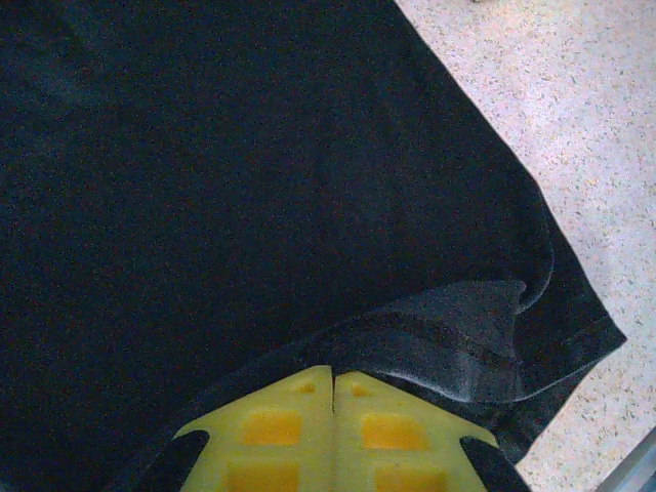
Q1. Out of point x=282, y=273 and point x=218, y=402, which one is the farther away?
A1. point x=282, y=273

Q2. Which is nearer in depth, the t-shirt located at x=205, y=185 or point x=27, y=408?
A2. point x=27, y=408

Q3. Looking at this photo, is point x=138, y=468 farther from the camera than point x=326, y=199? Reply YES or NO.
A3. NO

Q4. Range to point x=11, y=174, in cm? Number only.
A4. 23.0

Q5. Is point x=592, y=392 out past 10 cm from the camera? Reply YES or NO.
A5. YES

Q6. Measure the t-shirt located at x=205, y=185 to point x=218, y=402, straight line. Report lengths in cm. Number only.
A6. 13.3

